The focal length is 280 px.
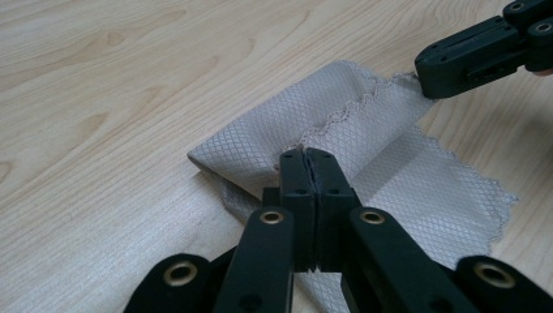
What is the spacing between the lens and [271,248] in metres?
0.061

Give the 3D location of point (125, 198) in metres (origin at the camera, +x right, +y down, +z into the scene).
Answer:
(-0.077, 0.021, 0.144)

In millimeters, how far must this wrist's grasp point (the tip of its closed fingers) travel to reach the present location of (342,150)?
19

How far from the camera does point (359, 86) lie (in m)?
0.169

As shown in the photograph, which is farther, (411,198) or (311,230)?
(411,198)

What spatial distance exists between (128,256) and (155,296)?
0.307 feet

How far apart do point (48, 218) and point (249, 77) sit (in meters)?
0.139

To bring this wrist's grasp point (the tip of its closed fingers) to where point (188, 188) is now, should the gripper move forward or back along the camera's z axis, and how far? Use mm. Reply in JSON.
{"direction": "forward", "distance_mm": 38}

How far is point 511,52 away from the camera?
125mm

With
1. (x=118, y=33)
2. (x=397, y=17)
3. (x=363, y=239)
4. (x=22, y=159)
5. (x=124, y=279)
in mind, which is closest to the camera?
(x=363, y=239)

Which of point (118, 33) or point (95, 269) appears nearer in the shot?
point (95, 269)

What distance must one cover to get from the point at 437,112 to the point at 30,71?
0.273 meters

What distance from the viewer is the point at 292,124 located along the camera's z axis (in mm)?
135

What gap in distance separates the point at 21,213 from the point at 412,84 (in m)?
0.201

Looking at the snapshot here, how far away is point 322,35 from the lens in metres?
0.231

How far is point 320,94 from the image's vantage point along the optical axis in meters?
0.154

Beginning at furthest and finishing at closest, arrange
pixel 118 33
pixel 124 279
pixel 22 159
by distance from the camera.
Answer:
pixel 118 33 → pixel 22 159 → pixel 124 279

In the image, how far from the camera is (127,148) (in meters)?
0.159

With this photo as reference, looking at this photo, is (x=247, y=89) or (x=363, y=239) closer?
(x=363, y=239)

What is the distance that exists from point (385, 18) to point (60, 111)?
262 millimetres

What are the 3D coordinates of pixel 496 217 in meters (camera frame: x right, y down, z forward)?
(0.126, 0.035, 0.161)

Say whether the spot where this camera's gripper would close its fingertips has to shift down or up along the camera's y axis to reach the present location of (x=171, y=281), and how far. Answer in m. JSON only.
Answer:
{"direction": "down", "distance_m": 0.017}

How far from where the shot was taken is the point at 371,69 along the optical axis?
0.216 meters

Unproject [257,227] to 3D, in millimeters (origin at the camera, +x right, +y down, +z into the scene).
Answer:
(-5, 17, 68)

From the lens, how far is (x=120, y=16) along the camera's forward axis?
213 mm

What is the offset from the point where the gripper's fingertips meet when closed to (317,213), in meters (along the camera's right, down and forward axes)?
(0.002, 0.008, -0.033)

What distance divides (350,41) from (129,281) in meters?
0.223
